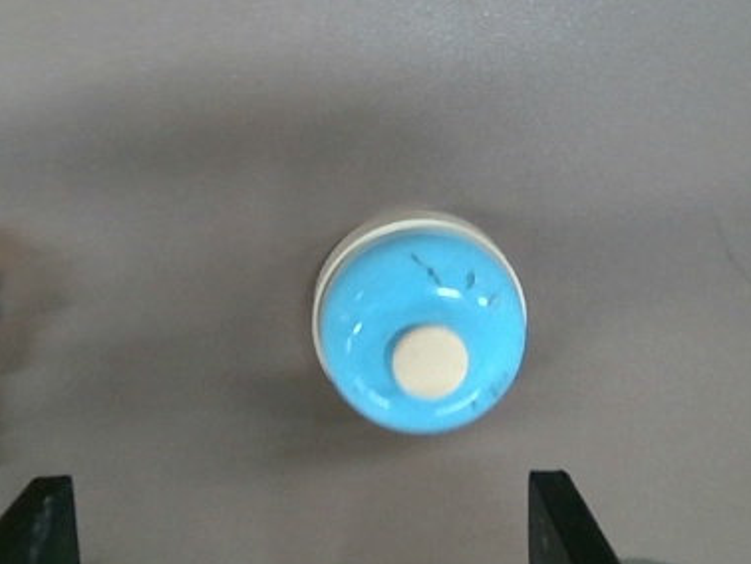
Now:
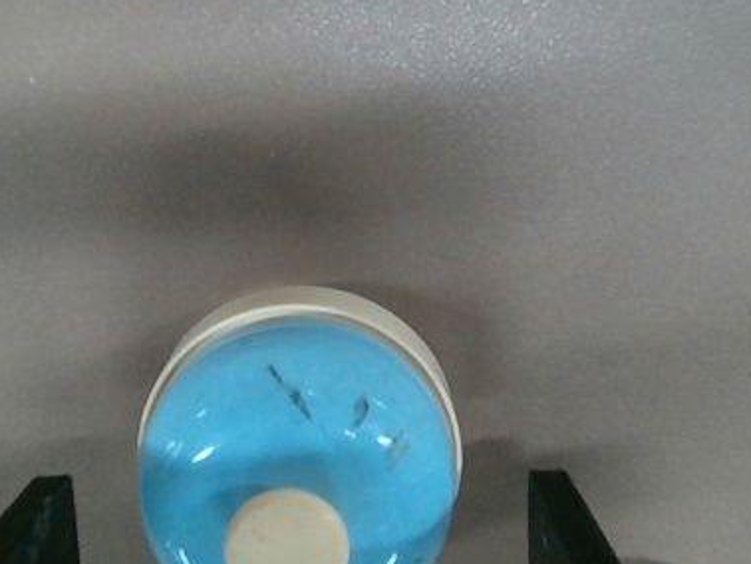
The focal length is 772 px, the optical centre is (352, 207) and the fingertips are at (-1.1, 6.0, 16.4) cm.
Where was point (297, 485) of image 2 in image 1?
[436, 322]
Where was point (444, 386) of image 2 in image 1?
[511, 269]
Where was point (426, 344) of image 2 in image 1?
[496, 244]
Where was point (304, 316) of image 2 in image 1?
[426, 226]
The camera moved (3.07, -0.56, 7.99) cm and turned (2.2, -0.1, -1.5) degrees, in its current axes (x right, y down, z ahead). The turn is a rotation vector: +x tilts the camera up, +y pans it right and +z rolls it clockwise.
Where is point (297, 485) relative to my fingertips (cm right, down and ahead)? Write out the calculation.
Match in image 1: (436, 322)
Lens distortion: small
With the camera's turn undone = (436, 322) rotated by (-2.2, 0.1, 1.5) degrees = (434, 355)
Parallax in x = 434 − 297 = 137 px
Pixels from centre = 434 − 352 = 82 px
Depth = (focal length × move right − pixels from centre × move ahead) ÷ parallax = (772 × 3.07 − 82 × 7.99) ÷ 137 = (2370.04 − 655.18) ÷ 137 = 1714.86 ÷ 137 = 12.5 cm
Right of the camera = (x − centre x) × depth ÷ focal length = (297 − 352) × 12.5 ÷ 772 = -0.9 cm
Down from the camera = (y − centre y) × depth ÷ focal length = (485 − 207) × 12.5 ÷ 772 = 4.5 cm
From the fingertips = (right, down, depth) − fingertips = (-0.9, 4.5, 12.5) − (-1.1, 6.0, 16.4) = (0.2, -1.5, -3.9) cm
Would the fingertips close on that exact spot? no
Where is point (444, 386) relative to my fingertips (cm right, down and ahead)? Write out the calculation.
Match in image 1: (511, 269)
Lens distortion: small
With the camera's turn undone = (511, 269) rotated by (-2.2, 0.1, 1.5) degrees = (511, 303)
Parallax in y = 303 − 386 = -83 px
Pixels from centre = 303 − 207 = 96 px
Depth = (focal length × move down − pixels from centre × move ahead) ÷ parallax = (772 × (-0.56) − 96 × 7.99) ÷ (-83) = (-432.32 − 767.04) ÷ (-83) = -1199.36 ÷ (-83) = 14.5 cm
Right of the camera = (x − centre x) × depth ÷ focal length = (444 − 352) × 14.5 ÷ 772 = 1.7 cm
Down from the camera = (y − centre y) × depth ÷ focal length = (386 − 207) × 14.5 ÷ 772 = 3.4 cm
From the fingertips = (right, down, depth) − fingertips = (1.7, 3.4, 14.5) − (-1.1, 6.0, 16.4) = (2.8, -2.6, -1.9) cm
Would the fingertips close on that exact spot? no
